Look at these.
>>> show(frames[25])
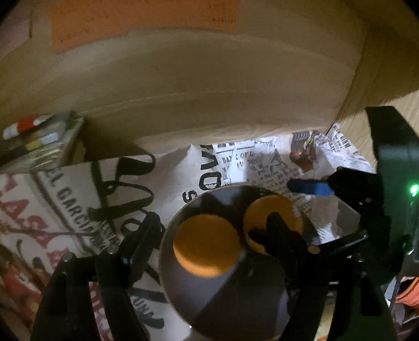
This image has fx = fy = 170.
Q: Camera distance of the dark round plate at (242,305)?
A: 13.6 cm
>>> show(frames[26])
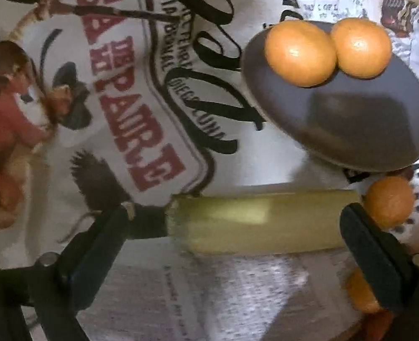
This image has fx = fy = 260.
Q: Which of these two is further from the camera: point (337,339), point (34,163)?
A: point (34,163)
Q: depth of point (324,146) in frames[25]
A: 36.2 cm
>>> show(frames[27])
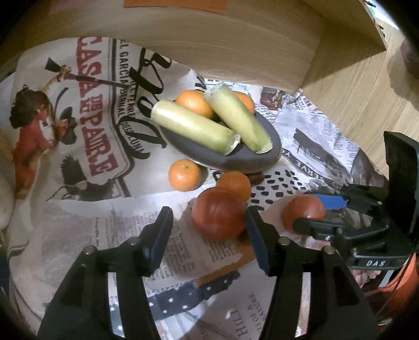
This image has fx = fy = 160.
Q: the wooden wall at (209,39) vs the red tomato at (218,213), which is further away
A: the wooden wall
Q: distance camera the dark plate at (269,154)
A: 22.5 cm
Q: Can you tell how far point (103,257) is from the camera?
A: 6.1 cm
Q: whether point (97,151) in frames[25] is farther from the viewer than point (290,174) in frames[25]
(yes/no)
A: no
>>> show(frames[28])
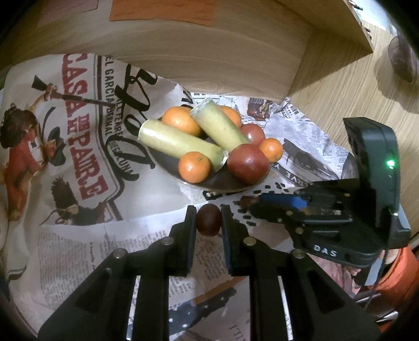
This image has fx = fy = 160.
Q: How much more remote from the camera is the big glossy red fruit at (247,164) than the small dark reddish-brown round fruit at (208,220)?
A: 6.3 cm
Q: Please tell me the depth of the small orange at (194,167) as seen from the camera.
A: 16.3 cm
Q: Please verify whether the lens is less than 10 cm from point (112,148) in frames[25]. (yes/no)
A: no
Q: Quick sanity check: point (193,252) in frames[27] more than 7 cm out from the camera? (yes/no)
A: yes
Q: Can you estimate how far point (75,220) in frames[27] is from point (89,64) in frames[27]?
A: 19.4 cm
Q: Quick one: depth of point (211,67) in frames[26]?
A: 23.5 cm
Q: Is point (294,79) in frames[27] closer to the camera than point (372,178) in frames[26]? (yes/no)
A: no
